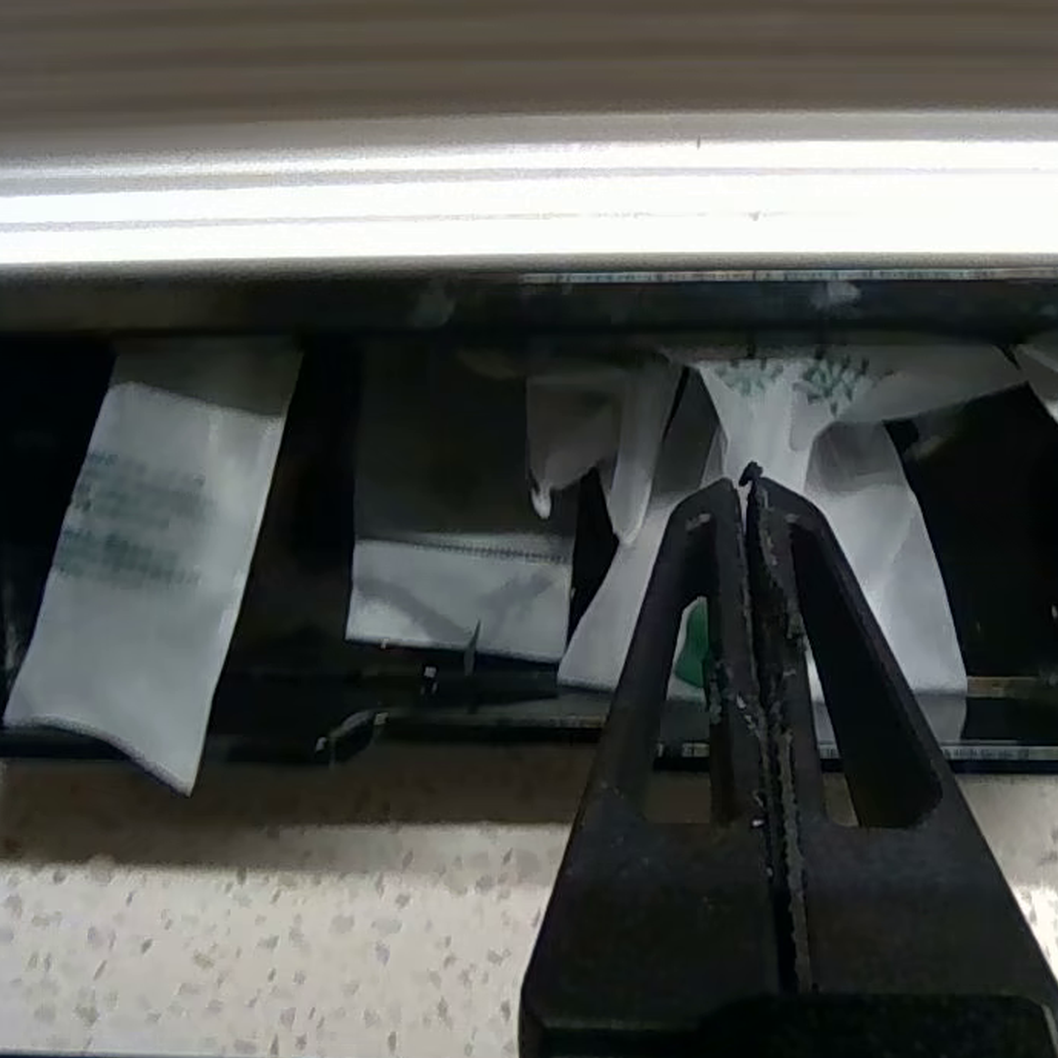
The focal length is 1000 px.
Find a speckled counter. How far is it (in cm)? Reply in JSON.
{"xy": [137, 908], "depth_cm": 20.1}
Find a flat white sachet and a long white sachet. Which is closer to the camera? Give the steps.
Flat white sachet: pixel (453, 505), depth ≈ 17.4 cm
Long white sachet: pixel (137, 570), depth ≈ 13.6 cm
Compare the depths: 13.6 < 17.4
Answer: long white sachet
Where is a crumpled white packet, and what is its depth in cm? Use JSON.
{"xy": [859, 459], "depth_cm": 15.8}
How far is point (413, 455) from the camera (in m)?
0.173
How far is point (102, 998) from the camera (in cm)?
20.2
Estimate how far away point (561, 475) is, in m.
0.159
